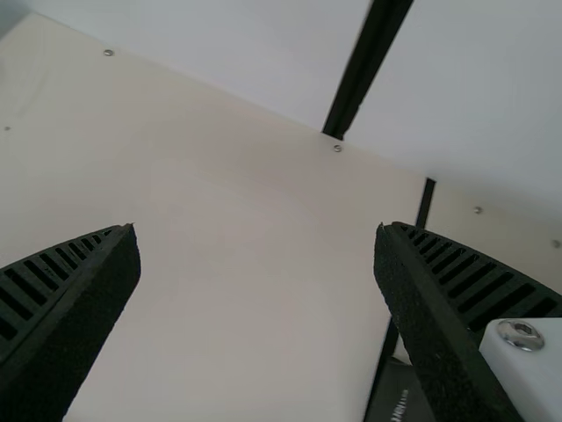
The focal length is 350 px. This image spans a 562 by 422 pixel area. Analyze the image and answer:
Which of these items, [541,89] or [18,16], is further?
[18,16]

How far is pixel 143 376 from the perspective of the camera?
419mm

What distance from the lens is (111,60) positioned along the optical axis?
599mm

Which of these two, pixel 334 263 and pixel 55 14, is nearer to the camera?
pixel 334 263

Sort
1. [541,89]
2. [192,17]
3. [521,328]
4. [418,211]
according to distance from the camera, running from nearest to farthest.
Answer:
1. [521,328]
2. [541,89]
3. [192,17]
4. [418,211]

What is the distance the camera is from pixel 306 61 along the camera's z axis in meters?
0.482

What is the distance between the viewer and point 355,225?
0.535 metres

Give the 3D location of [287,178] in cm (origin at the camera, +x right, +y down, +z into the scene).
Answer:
(1.0, -5.0, 55.2)

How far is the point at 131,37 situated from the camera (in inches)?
22.50

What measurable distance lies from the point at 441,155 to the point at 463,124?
7.2 centimetres

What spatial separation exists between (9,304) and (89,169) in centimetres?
50.2

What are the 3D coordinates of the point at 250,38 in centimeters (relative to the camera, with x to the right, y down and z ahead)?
(-4.3, -24.2, 48.2)

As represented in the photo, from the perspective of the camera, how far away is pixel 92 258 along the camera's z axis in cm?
9.1

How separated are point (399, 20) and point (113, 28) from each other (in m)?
0.460

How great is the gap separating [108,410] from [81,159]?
348mm

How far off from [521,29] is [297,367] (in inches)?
17.96

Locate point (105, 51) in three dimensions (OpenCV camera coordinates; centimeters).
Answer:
(-31.1, -28.1, 60.4)

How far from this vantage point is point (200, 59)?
1.820 feet

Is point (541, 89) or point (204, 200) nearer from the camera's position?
point (541, 89)

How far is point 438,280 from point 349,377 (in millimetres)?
420

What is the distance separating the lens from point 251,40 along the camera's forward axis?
484 mm

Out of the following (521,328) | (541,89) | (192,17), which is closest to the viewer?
(521,328)

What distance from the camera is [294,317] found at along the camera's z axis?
1.539ft
